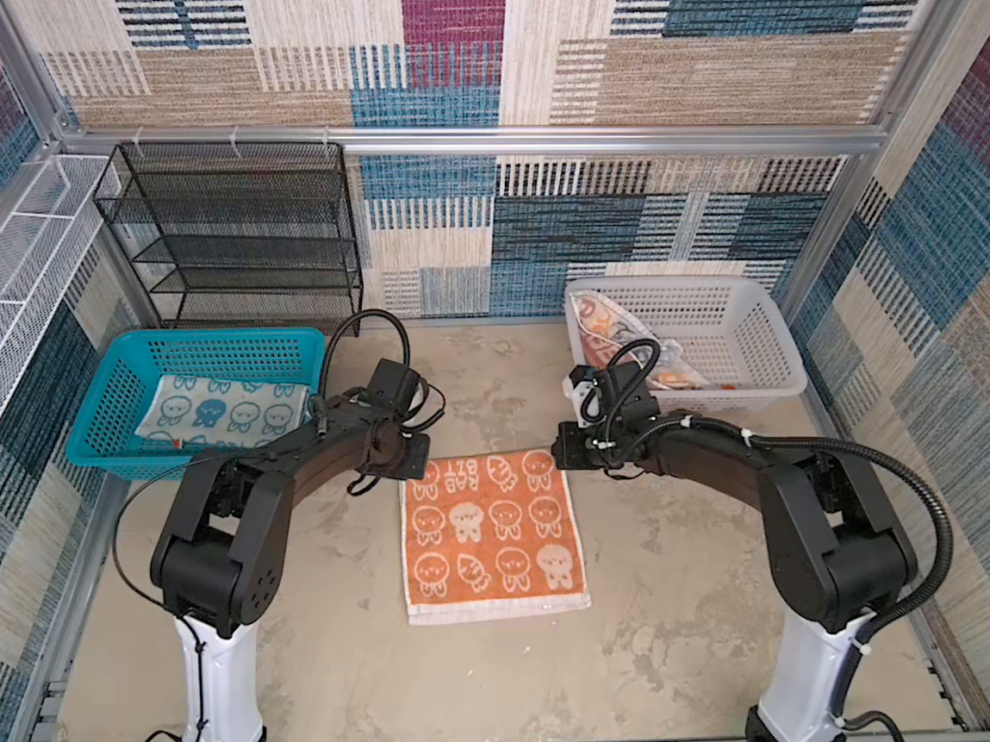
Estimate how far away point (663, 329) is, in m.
1.193
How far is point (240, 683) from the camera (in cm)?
61.2
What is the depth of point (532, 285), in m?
1.215
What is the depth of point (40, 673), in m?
0.896
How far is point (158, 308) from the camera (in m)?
1.209
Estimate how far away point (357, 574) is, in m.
0.926
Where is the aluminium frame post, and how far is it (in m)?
(798, 297), 1.203 m
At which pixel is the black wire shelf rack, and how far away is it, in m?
(217, 234), 1.115 m
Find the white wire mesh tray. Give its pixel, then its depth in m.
(28, 263), 0.830 m
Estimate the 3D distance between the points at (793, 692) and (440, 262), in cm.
82.6
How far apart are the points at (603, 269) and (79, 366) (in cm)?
89.4
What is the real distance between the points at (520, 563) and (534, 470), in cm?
14.7
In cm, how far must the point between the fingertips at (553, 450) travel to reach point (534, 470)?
4.2
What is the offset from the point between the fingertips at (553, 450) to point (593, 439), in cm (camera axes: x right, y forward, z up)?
3.1, -13.1, 2.7
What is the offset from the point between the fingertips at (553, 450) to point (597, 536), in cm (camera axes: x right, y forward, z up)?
5.5, -5.5, -11.9
